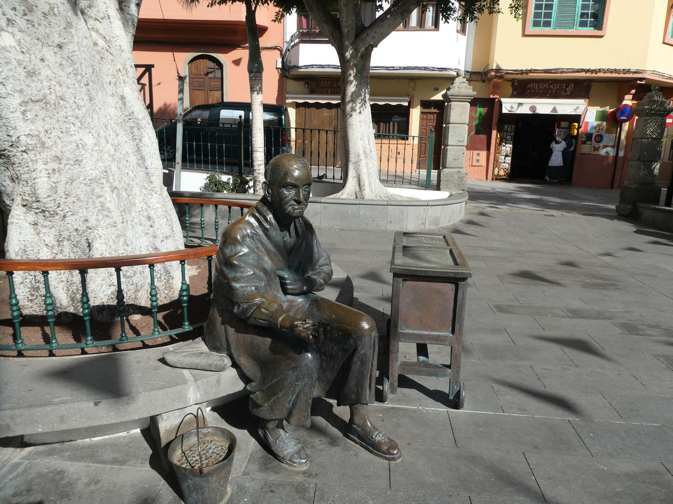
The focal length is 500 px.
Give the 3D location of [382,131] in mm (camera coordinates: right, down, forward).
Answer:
(1717, -4496, 18922)

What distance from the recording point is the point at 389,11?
346 inches

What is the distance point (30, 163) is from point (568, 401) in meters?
4.08

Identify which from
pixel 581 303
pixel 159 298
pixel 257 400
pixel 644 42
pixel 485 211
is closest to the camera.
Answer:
pixel 257 400

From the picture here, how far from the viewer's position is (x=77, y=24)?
3.71 meters

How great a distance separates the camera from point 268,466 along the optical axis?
8.85ft

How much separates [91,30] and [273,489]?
11.7ft

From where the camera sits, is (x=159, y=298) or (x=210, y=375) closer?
(x=210, y=375)

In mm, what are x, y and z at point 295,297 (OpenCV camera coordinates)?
(-247, 270, 3014)

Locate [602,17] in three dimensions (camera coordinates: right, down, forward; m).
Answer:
(8.88, -7.84, 16.88)

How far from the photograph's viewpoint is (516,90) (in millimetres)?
18203

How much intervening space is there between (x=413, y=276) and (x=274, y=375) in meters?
1.12

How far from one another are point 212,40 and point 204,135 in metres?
7.90

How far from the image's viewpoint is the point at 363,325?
8.92ft

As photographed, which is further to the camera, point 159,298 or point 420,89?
point 420,89

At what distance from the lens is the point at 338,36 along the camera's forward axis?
912 cm

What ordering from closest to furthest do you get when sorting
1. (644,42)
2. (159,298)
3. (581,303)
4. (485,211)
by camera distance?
(159,298) → (581,303) → (485,211) → (644,42)

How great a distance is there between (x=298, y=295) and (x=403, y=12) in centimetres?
744

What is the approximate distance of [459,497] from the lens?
250 cm

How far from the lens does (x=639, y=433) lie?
10.2 feet

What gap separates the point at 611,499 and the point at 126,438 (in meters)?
2.61

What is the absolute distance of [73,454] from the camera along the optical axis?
2.74 metres

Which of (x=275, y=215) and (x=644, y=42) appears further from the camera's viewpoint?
(x=644, y=42)
